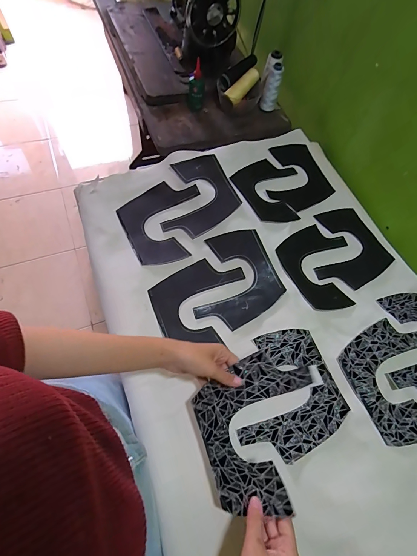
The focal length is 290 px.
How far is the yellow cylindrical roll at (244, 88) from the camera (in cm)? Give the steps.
Edges: (229, 99), (258, 73)
Actual span ≈ 10.7 cm
Span in the image = √((258 - 229)² + (99 - 73)²) = 39 px
Depth = focal length · actual span / span in the image = 290 · 10.7 / 39 = 79.6 cm
